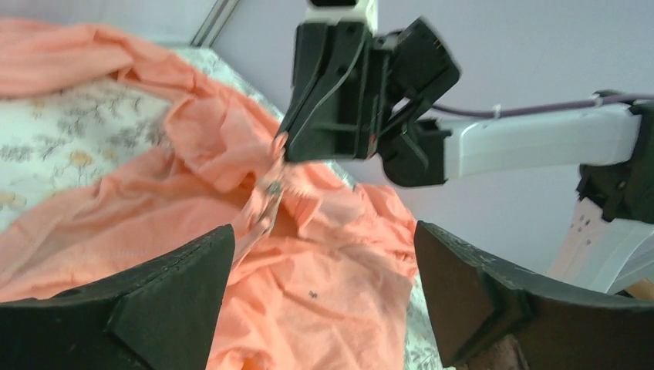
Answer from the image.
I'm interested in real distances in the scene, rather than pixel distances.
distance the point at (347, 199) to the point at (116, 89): 34.2 centimeters
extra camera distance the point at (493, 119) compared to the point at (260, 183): 14.5 centimeters
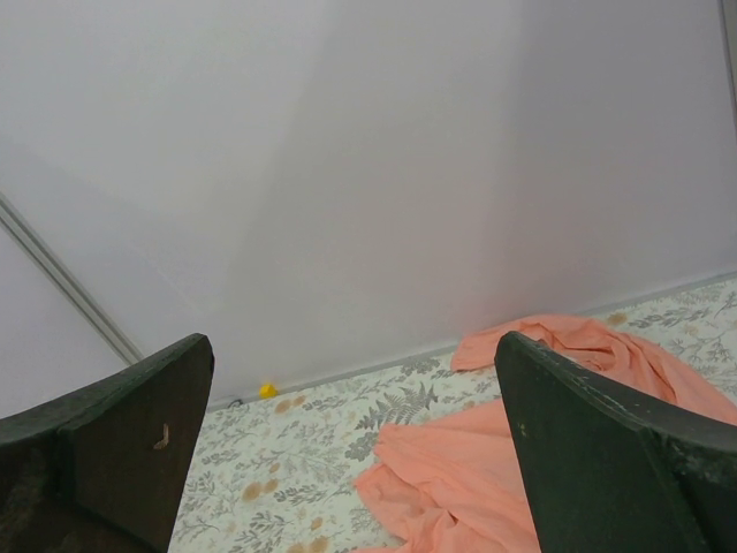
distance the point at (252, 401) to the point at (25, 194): 61.6 centimeters
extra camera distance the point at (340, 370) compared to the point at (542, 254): 21.4 centimeters
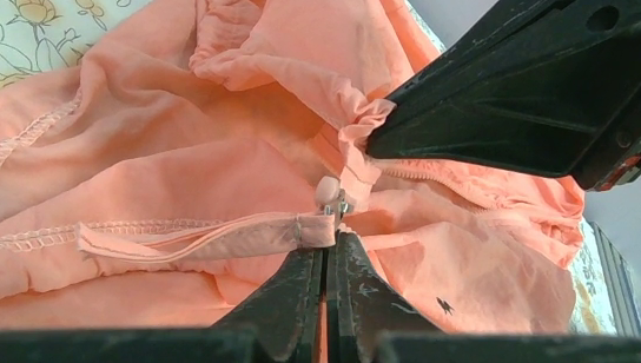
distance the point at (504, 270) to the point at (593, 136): 22.4 centimeters
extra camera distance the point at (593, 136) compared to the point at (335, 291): 7.5 centimeters
